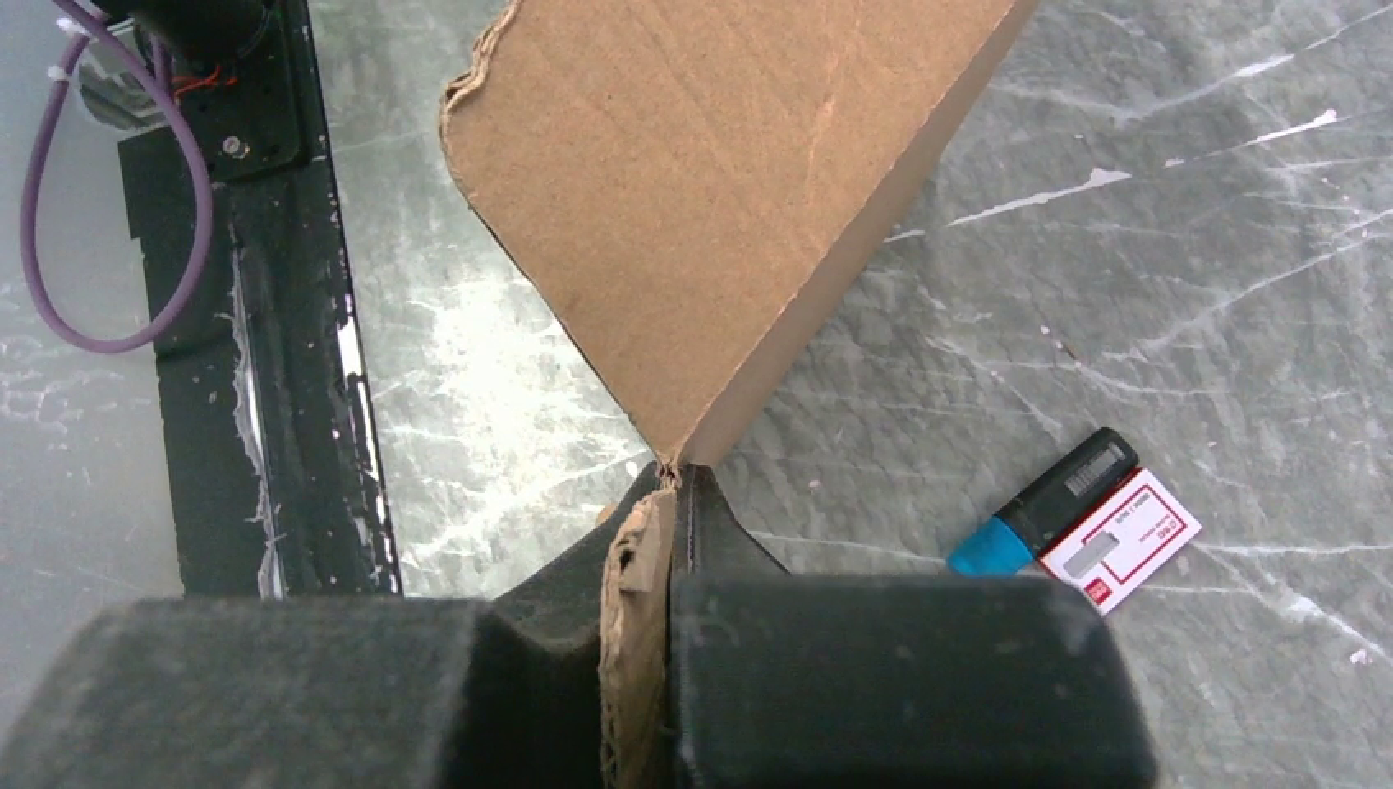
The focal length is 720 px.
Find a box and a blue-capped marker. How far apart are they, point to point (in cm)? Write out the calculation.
Box: at (1139, 526), depth ≈ 33.6 cm
Blue-capped marker: at (1071, 489), depth ≈ 34.4 cm
Offset in the image plane ≈ 3.3 cm
Depth offset = 34.4 - 33.6 = 0.8 cm
Distance = √(offset in the image plane² + depth offset²) = √(3.3² + 0.8²) = 3.4 cm
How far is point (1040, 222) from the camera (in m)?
0.379
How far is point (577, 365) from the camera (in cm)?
38.7
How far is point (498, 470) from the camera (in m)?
0.381
